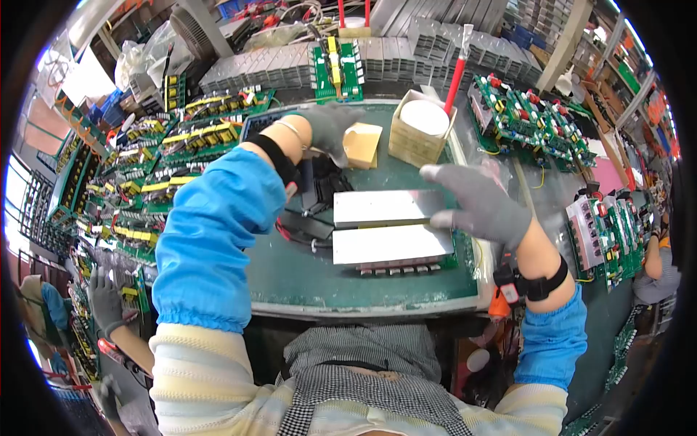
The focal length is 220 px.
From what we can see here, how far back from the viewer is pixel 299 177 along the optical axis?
44.7 centimetres

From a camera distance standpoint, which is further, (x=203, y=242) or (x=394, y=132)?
(x=394, y=132)

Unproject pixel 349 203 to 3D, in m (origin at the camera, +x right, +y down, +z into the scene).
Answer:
(0.005, -0.017, 0.326)

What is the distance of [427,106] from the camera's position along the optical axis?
0.380 m

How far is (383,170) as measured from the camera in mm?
453

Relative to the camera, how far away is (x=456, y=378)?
0.595 m

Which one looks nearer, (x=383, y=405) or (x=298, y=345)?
(x=383, y=405)

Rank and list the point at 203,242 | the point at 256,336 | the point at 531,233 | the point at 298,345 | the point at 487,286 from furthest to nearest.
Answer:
the point at 256,336 → the point at 298,345 → the point at 487,286 → the point at 531,233 → the point at 203,242

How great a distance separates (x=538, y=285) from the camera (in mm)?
194

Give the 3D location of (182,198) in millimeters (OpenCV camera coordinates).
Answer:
(-184, -19, 200)

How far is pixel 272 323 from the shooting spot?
3.450 ft

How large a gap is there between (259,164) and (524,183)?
0.565 metres

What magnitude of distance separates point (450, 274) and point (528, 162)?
0.400m

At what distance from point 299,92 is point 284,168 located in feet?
1.416

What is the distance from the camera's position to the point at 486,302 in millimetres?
330

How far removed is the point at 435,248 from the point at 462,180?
13.9 cm

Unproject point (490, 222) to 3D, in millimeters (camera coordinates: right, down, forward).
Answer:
(166, 9, 218)

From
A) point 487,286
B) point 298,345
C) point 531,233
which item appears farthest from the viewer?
point 298,345

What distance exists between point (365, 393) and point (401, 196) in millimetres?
277

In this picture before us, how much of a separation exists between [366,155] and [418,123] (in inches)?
4.75

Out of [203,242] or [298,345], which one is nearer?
[203,242]

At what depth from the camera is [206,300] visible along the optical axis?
14.9 centimetres

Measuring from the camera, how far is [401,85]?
55.9 cm
